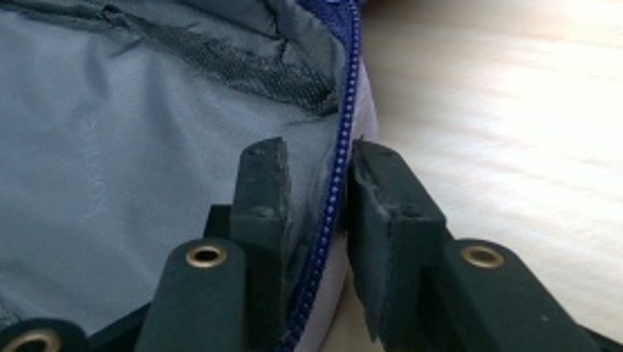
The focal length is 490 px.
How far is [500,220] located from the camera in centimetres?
12.1

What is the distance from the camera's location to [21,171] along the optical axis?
0.561 ft

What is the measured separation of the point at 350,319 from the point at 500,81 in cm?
7.6

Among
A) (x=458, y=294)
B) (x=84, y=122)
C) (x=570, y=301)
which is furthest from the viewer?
(x=84, y=122)

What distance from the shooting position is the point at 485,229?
120mm

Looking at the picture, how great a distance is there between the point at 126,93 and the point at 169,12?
3.6 centimetres

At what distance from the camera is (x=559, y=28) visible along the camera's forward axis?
0.14 m

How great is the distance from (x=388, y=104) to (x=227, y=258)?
0.278 ft

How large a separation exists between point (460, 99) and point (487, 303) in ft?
0.27

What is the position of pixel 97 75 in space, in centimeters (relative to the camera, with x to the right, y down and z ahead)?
(-8.4, -4.0, 18.3)

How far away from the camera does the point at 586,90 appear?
0.426 feet

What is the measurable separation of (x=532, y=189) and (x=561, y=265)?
1.9cm

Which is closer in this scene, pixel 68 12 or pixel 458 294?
pixel 458 294

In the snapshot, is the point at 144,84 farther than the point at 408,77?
Yes

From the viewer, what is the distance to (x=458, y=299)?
2.66 inches

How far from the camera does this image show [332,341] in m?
0.12

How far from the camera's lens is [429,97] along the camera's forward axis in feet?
0.45

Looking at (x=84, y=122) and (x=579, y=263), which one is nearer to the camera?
(x=579, y=263)

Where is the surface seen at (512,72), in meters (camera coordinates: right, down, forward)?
(0.054, -0.028, 0.136)

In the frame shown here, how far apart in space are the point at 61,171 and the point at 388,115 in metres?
0.12

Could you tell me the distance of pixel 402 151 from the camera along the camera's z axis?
0.434 feet

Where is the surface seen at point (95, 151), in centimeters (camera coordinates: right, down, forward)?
(-7.8, -0.9, 17.0)

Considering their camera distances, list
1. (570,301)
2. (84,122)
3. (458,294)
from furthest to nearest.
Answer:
(84,122), (570,301), (458,294)
